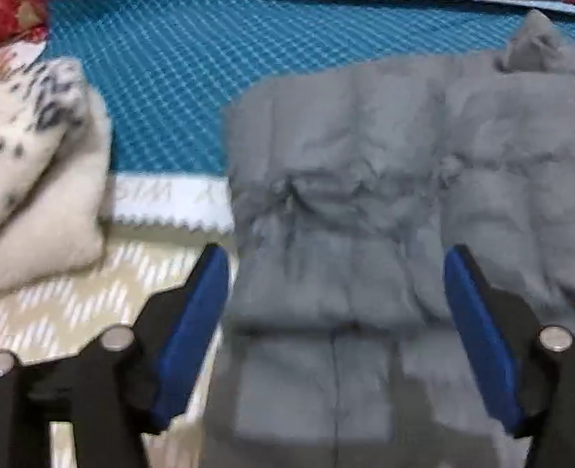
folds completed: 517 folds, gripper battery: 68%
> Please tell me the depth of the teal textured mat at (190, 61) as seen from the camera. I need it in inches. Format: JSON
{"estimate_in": 14.6}
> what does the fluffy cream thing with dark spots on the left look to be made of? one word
fleece
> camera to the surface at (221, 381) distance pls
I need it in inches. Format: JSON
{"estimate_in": 7.6}
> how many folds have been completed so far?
517 folds
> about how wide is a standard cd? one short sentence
a standard cd is about 12 centimetres across.
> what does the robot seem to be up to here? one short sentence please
it seems to be folding or handling a grey garment.
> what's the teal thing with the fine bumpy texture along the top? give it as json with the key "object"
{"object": "textured mat or cloth"}
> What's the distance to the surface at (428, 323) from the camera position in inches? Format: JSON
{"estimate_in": 7.3}
